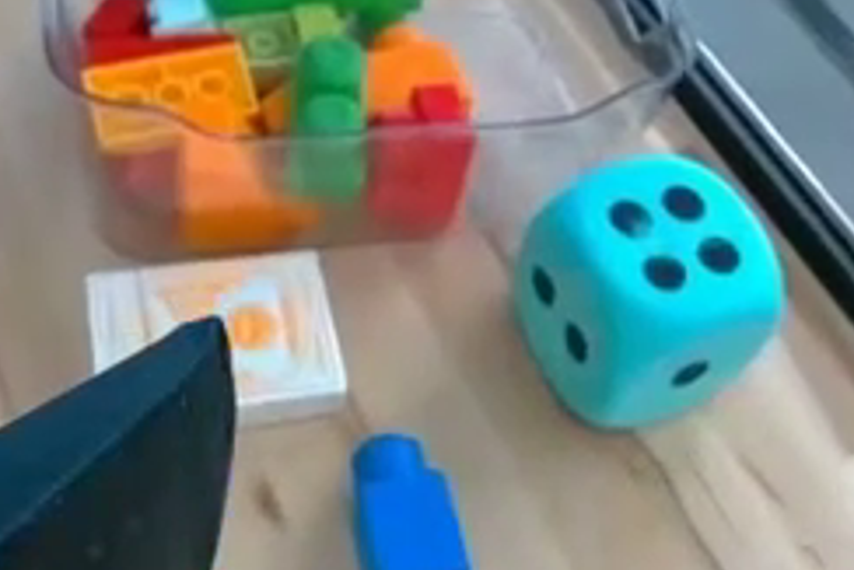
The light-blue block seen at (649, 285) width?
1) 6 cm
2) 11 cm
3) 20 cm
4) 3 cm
2
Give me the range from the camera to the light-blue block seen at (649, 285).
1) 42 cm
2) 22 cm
1
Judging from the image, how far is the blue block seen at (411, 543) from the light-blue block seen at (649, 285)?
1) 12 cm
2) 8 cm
1
